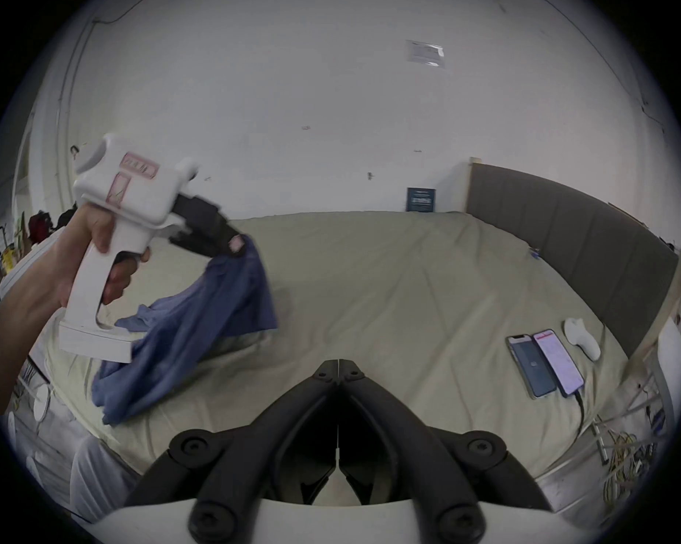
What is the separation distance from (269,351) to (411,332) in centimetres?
25.7

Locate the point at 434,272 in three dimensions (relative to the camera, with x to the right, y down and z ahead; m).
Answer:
(0.249, 0.001, 0.518)

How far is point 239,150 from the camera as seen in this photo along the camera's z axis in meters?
0.987

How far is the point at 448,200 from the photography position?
112.9 centimetres

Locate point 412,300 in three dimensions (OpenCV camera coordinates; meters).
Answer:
(0.155, 0.063, 0.432)

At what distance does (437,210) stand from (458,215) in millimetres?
229

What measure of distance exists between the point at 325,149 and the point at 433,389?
114.5 cm

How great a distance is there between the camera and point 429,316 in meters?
0.391

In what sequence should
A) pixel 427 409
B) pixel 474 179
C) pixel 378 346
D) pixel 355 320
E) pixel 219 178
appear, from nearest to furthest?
1. pixel 427 409
2. pixel 378 346
3. pixel 355 320
4. pixel 474 179
5. pixel 219 178

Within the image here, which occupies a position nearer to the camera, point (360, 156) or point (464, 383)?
point (464, 383)

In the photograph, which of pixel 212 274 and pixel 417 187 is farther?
pixel 417 187

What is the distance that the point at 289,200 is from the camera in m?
1.146

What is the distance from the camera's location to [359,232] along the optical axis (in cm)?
77.4

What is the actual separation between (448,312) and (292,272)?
0.390 m

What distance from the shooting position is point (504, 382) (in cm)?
24.2

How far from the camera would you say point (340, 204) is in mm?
1164

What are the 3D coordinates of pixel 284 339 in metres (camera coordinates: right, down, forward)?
(-0.101, 0.121, 0.353)

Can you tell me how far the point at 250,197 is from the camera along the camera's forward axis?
1132 millimetres

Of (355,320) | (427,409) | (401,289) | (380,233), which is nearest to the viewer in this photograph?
(427,409)

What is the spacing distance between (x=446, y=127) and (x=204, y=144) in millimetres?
1442

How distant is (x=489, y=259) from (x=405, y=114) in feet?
2.926

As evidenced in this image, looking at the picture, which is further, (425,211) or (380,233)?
(425,211)

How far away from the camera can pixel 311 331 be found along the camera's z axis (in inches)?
14.55
